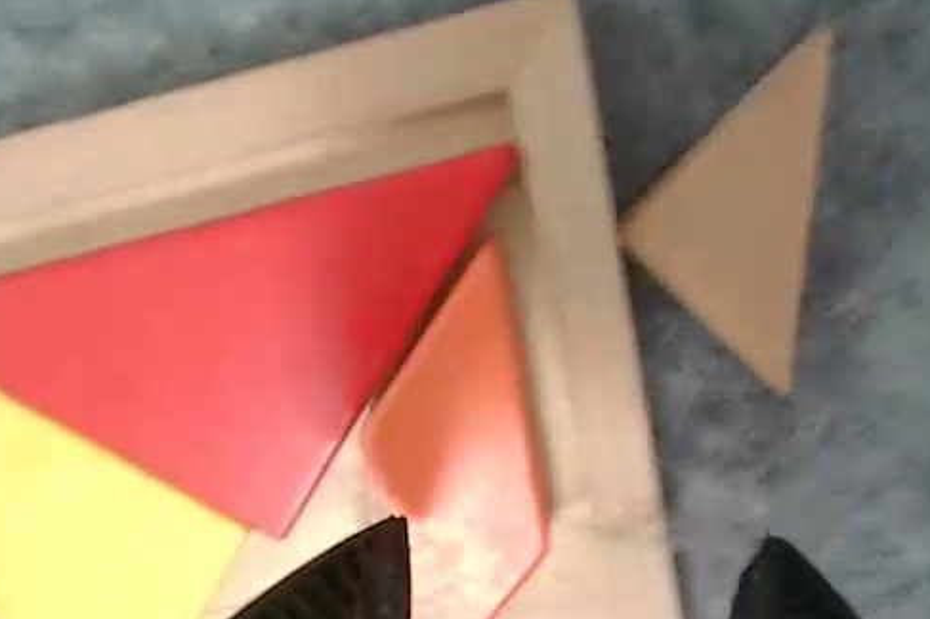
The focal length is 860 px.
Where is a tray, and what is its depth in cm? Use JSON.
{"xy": [235, 115], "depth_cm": 11.3}
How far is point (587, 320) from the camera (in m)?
0.12
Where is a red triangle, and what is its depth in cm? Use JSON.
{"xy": [214, 365], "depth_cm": 12.7}
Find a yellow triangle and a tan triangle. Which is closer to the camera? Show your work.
Yellow triangle: pixel (62, 566), depth ≈ 14.5 cm
Tan triangle: pixel (736, 228), depth ≈ 11.7 cm
Depths: 11.7 < 14.5
Closer to the camera: tan triangle
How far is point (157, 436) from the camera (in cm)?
13.2
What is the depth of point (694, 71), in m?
0.11
